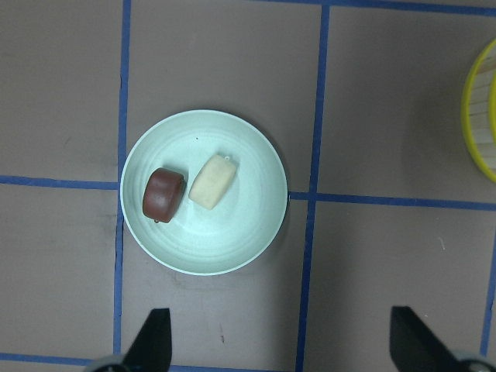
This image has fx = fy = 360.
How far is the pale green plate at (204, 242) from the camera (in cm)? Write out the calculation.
Real size ≈ 20.1 cm
Opposite edges: (120, 192), (287, 192)
Size in pixels = 287 - 120 = 167 px
Distance = focal length * real size / size in pixels = 360 * 20.1 / 167 = 43.3 cm
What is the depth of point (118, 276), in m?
0.466
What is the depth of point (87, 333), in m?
0.473
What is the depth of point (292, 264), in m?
0.464
